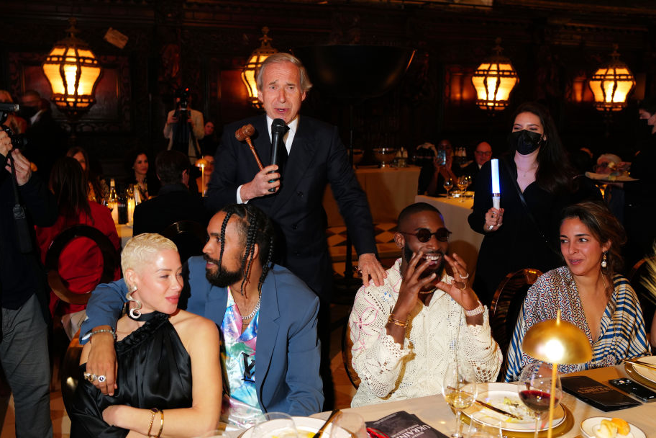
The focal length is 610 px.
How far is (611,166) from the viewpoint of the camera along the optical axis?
19.0ft

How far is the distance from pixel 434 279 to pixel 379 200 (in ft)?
21.3

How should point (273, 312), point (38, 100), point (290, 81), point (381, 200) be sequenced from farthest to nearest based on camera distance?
point (381, 200), point (38, 100), point (290, 81), point (273, 312)

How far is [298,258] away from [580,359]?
67.8 inches

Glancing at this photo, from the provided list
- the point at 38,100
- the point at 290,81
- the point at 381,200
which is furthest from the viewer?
the point at 381,200

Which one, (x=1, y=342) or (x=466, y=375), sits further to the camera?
(x=1, y=342)

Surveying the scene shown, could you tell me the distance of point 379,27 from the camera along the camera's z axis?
29.0ft

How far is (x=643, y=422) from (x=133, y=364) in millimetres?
1544

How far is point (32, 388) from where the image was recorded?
278 cm

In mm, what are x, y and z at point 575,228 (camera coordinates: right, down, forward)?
(1032, 37, 2500)

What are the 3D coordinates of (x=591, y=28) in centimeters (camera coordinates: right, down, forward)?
(442, -319, 1009)

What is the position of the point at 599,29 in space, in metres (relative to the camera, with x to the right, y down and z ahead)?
(4.57, -3.19, 10.13)

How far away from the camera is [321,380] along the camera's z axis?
2169 mm

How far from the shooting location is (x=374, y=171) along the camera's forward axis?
27.2 ft

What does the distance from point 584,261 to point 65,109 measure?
5.16 metres

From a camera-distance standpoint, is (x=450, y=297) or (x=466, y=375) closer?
(x=466, y=375)

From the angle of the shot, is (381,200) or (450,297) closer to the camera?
(450,297)

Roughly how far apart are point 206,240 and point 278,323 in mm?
1510

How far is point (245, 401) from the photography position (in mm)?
2160

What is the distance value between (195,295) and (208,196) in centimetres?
57

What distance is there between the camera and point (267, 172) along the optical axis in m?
2.32

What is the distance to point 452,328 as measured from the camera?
2.23 metres

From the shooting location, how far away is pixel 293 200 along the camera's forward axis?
2.72 m
